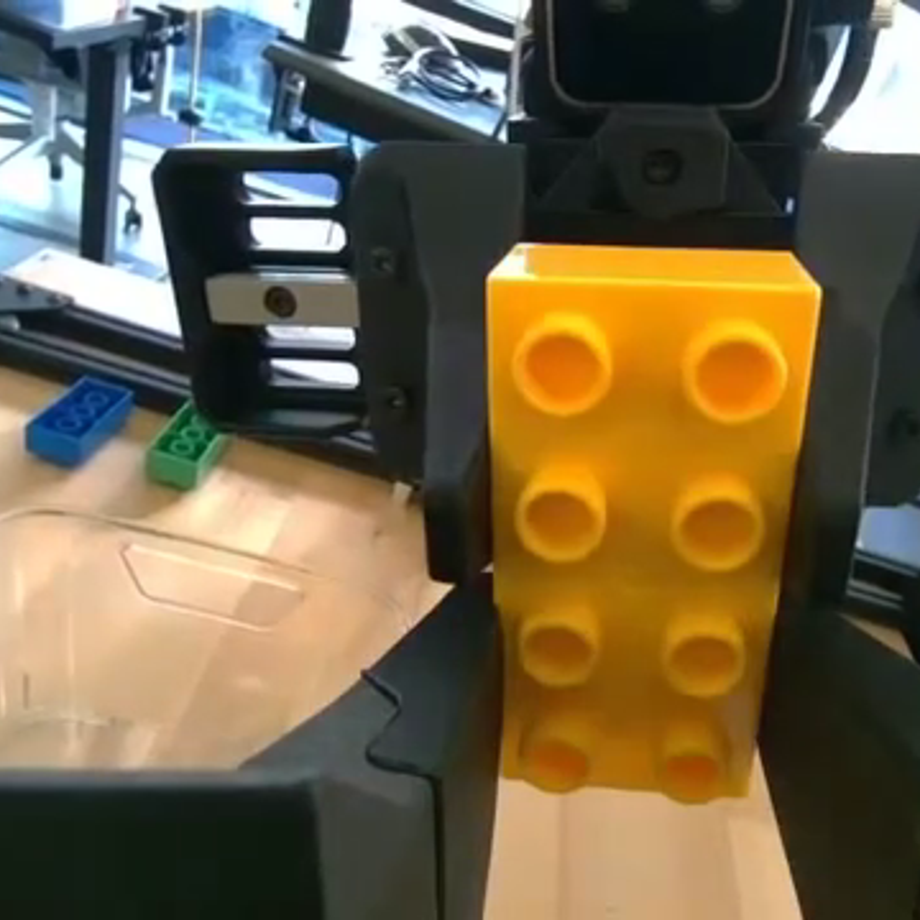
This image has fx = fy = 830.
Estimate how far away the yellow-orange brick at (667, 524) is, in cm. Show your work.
Physical span ≈ 3.2 cm
Endpoints: (494, 519), (788, 528)
Span in pixels = sqrt((788 - 494)^2 + (528 - 519)^2) = 294 px
Depth = focal length * physical span / span in pixels = 830 * 3.2 / 294 = 9.0 cm
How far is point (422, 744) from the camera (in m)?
0.063
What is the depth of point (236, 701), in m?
0.401
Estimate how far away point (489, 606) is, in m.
0.092
